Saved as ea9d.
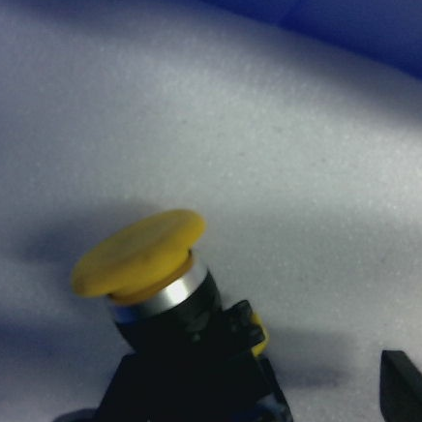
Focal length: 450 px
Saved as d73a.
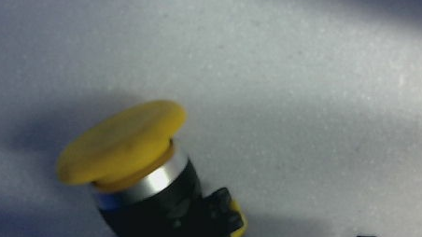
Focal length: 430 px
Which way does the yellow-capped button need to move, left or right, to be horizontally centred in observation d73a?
Right
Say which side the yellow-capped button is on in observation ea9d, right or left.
Left
